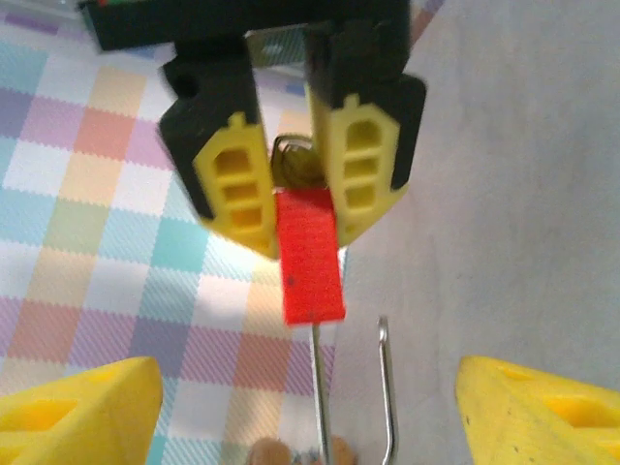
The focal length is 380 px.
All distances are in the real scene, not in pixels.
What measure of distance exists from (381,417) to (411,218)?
0.233 metres

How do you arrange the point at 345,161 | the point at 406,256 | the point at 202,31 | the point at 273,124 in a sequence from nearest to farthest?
the point at 202,31, the point at 345,161, the point at 406,256, the point at 273,124

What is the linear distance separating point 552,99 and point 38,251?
725 millimetres

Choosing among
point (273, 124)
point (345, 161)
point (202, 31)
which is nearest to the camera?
point (202, 31)

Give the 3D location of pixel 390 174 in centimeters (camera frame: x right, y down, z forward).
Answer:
(2.6, -1.8, 11.5)

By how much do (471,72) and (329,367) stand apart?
50.0cm

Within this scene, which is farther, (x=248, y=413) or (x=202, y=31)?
(x=248, y=413)

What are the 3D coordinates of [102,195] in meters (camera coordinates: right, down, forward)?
(-0.356, -0.068, 0.665)

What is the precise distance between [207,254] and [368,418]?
378 mm

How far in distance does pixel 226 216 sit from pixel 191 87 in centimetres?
4.0

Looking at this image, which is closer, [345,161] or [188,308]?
[345,161]

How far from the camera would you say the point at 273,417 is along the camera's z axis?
633 mm

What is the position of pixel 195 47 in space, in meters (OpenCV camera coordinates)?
(-0.025, -0.043, 0.088)

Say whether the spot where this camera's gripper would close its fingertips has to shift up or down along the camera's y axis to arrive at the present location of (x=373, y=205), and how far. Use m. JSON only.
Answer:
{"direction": "up", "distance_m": 0.044}

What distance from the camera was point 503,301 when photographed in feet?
0.894

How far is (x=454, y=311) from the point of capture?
330mm

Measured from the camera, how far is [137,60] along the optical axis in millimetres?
730

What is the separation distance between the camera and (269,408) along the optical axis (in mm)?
635

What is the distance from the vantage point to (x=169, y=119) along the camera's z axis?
0.092 m

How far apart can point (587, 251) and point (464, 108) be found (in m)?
0.215

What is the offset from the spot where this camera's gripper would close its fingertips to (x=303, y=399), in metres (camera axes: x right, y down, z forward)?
(-0.002, 0.248, 0.554)

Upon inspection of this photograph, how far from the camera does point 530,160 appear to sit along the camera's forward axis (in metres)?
0.271

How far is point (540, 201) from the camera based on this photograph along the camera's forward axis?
0.256m

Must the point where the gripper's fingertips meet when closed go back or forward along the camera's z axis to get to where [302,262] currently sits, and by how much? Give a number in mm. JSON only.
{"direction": "forward", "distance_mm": 30}

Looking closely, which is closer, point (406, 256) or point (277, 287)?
point (406, 256)

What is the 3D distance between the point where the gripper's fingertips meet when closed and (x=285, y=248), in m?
0.044

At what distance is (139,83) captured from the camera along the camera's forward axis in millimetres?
723
